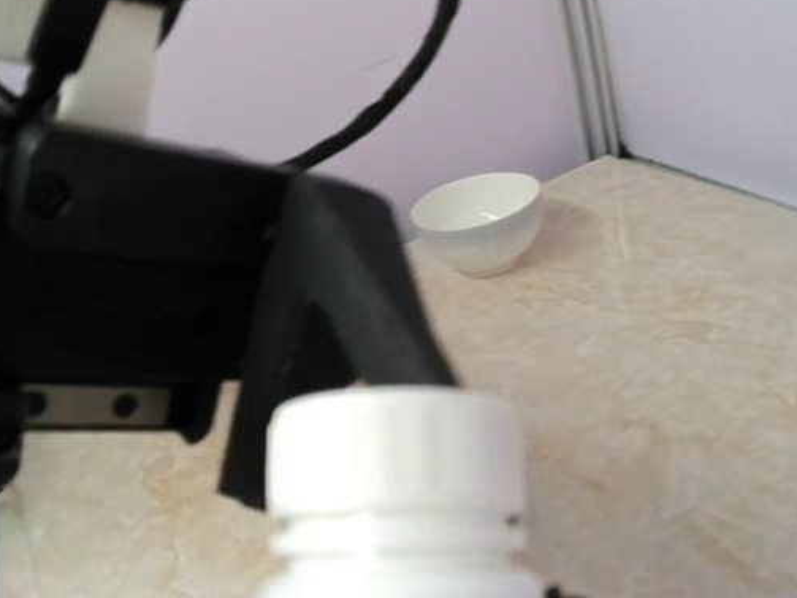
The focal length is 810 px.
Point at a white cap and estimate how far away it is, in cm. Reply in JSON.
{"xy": [381, 448], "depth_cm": 8.0}
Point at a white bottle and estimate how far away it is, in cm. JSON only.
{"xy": [393, 483], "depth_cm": 7.8}
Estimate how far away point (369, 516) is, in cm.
7.7
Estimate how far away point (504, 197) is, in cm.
75.1
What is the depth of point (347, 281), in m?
0.134
